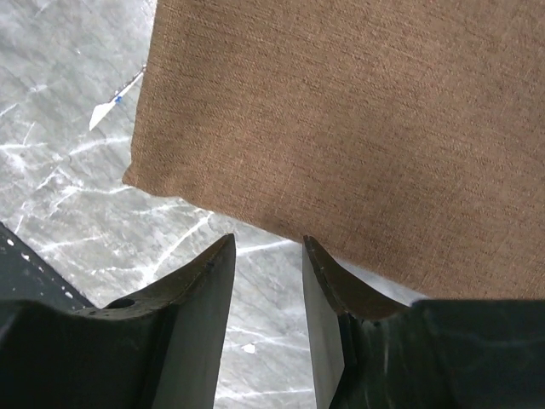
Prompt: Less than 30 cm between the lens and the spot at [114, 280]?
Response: yes

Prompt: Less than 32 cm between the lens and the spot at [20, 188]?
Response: yes

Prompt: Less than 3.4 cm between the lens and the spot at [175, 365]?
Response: no

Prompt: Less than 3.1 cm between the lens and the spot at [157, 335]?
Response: no

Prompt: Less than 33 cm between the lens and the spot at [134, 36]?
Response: yes

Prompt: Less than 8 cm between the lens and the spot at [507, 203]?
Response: no

